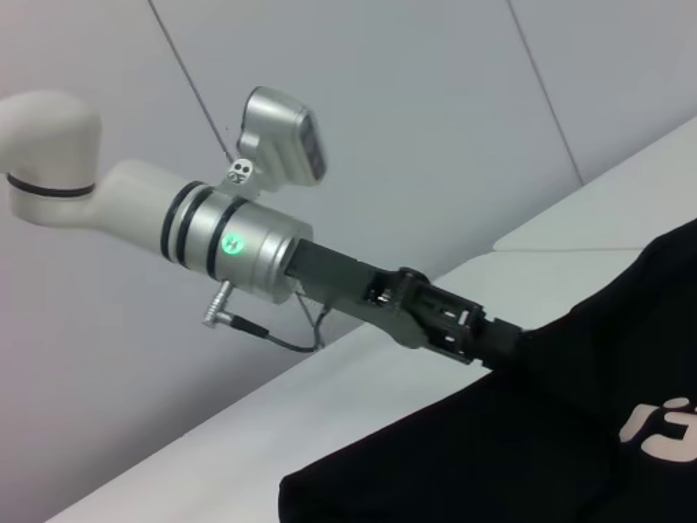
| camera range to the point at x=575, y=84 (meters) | 1.047 |
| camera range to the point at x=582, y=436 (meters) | 0.464 |
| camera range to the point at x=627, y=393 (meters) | 0.486 |
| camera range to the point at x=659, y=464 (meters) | 0.411 |
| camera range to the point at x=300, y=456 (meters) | 0.646 |
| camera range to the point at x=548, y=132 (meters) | 1.039 |
